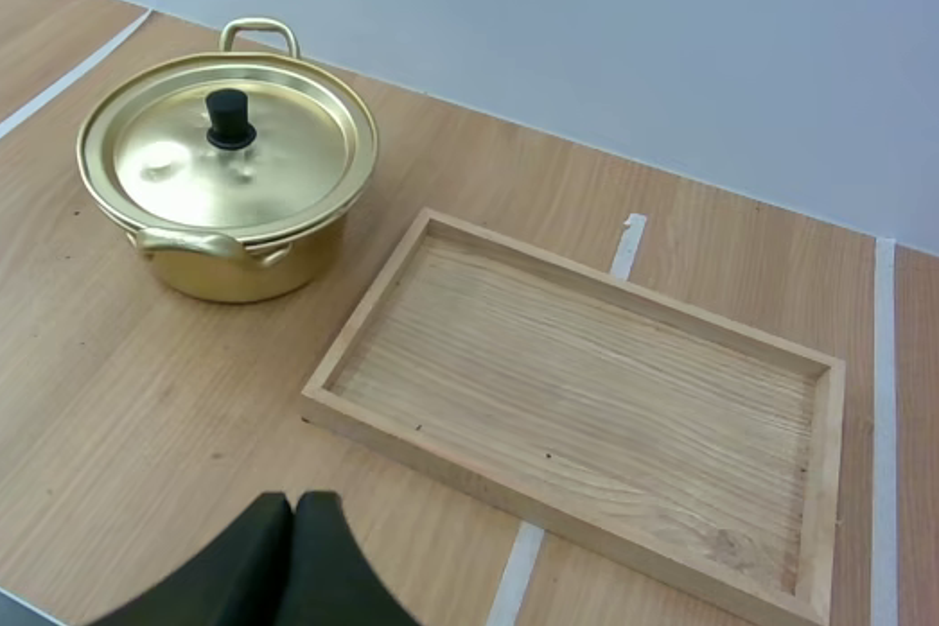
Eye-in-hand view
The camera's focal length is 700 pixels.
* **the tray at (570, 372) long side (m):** 0.260
